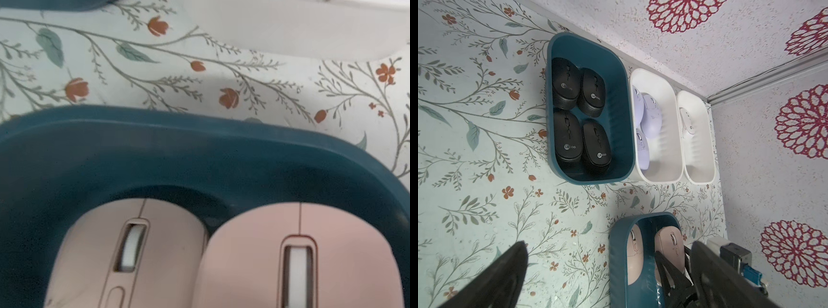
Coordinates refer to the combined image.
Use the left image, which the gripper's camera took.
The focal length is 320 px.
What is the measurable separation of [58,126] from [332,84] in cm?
14.1

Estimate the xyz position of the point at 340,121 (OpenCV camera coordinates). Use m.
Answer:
(0.080, -0.019, 0.178)

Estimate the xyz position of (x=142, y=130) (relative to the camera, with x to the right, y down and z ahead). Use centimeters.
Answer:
(-1.9, -0.7, 11.7)

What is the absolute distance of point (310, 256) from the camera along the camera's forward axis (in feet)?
0.280

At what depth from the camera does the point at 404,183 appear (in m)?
0.163

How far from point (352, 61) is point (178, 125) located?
13.0cm

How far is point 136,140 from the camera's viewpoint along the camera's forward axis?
123mm

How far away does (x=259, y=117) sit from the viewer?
18.4 cm

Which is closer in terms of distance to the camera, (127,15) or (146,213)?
(146,213)

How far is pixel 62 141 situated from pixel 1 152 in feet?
0.052

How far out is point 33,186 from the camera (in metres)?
0.138

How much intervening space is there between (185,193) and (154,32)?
0.094 m

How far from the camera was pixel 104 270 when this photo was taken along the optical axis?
134 millimetres

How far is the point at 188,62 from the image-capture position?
0.645ft

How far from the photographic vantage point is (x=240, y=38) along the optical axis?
0.182 m

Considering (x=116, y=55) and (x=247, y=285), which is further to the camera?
(x=116, y=55)

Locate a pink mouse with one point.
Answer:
(296, 288)
